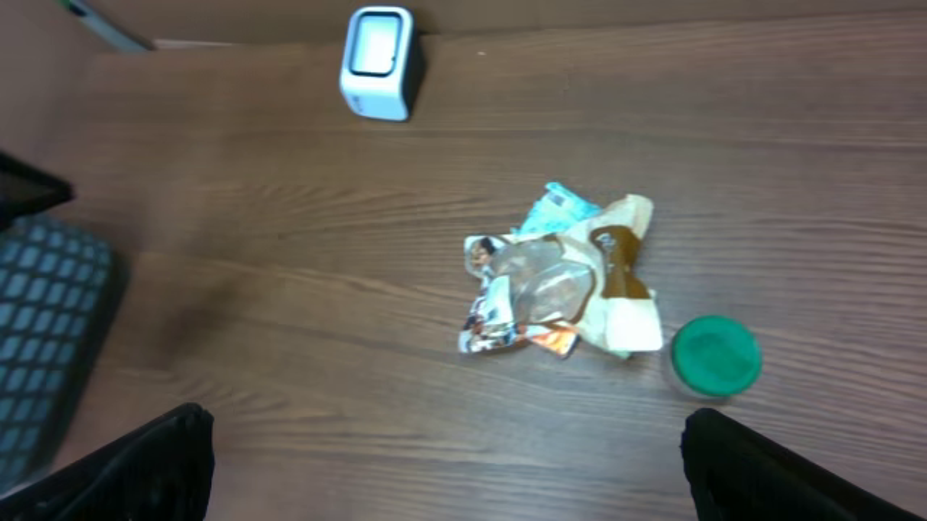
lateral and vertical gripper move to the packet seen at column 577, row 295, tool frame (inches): right 4.3; down 5.8
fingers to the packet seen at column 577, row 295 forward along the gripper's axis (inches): 12.6
